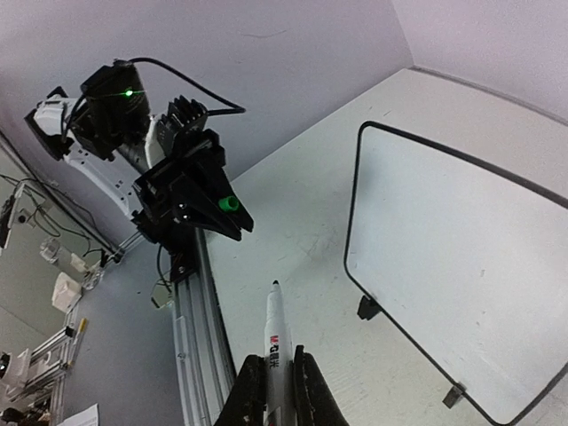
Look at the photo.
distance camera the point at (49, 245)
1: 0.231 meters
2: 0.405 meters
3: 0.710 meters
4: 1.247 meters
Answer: 3
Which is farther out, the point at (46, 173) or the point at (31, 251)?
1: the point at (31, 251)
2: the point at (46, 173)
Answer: 1
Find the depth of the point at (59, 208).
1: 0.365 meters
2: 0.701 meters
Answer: 2
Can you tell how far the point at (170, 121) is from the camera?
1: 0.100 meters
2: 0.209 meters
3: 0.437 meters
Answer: 2
